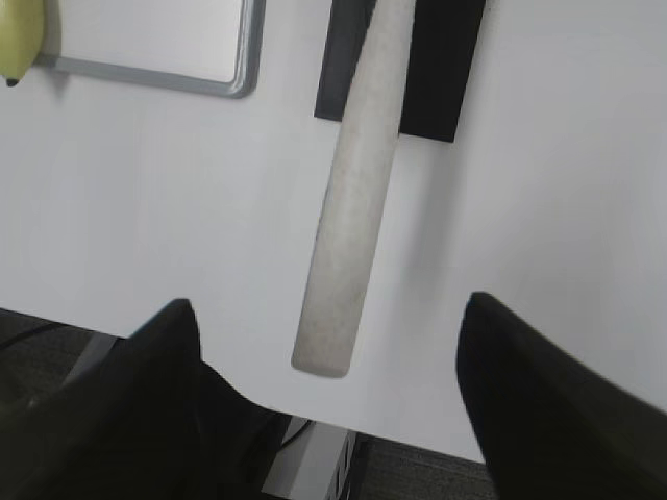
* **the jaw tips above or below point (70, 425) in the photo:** Above.
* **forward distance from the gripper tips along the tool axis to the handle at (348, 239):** 33 mm.
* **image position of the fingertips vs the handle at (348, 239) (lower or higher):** Lower.
